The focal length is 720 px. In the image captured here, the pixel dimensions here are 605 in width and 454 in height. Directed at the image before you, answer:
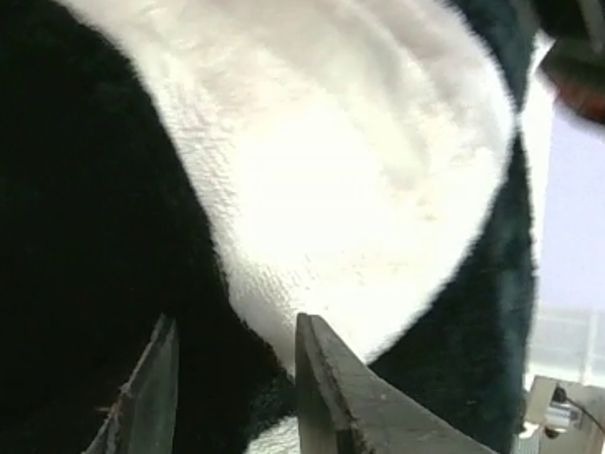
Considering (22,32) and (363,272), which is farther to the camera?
(363,272)

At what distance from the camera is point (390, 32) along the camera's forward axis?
219mm

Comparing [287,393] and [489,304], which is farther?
[489,304]

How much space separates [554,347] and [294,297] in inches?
16.68

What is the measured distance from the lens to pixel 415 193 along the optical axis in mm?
182

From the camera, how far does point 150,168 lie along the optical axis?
11.7 centimetres

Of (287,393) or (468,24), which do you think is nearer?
(287,393)

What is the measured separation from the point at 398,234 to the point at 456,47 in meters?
0.09

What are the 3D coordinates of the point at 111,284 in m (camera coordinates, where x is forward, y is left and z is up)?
(0.110, 0.030, -0.009)

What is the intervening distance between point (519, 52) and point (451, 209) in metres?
0.11

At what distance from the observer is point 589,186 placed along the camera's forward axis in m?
0.82

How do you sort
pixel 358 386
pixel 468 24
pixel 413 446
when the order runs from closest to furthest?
1. pixel 413 446
2. pixel 358 386
3. pixel 468 24

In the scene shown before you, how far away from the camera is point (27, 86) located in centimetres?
10.5

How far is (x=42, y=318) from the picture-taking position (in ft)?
0.33

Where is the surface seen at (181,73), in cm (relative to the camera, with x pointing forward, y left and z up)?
(13.2, 2.3, 2.8)

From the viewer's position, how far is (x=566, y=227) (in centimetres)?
84.6

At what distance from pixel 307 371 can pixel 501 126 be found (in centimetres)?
15.1

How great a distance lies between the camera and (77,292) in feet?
0.35

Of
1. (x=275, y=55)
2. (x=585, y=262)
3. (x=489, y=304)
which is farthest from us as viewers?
(x=585, y=262)

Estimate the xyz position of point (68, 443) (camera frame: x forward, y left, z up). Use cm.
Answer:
(7.8, 2.7, -2.4)

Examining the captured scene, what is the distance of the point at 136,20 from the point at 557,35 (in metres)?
0.11

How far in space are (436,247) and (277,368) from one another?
6.7cm

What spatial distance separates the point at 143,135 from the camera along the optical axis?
0.12 meters
